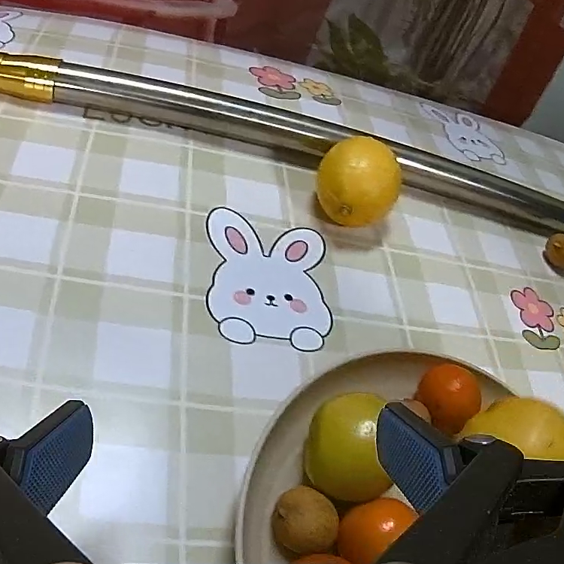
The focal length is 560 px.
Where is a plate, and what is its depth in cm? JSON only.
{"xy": [386, 374], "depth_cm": 27.2}
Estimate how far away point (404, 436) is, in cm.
12.3
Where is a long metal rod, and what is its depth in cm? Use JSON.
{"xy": [23, 76], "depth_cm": 34.2}
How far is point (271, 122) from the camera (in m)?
0.376
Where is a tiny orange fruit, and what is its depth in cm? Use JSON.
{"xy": [374, 524], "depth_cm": 20.0}
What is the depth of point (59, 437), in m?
0.117
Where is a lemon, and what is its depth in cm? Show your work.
Pixel: (357, 188)
Endpoints: (316, 181), (401, 181)
Apparent size = 401 - 316 = 85 px
Real size ≈ 5.4 cm
Distance from the camera = focal length * real size / apparent size = 560 * 5.4 / 85 = 35.6 cm
